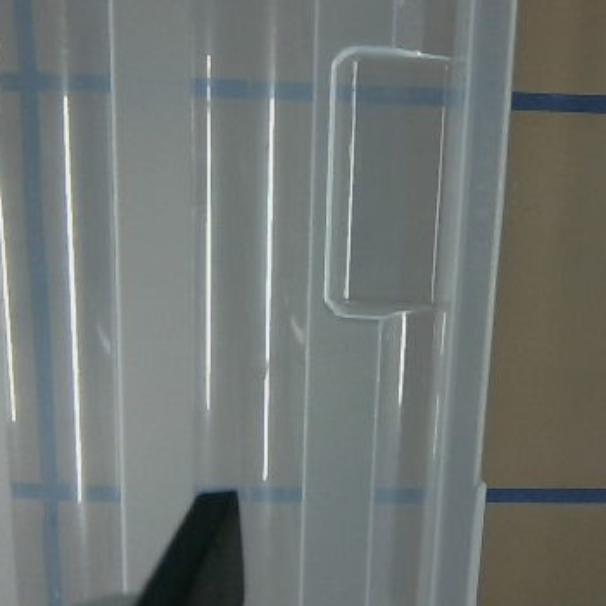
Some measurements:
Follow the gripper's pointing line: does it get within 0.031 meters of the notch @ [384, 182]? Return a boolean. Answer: false
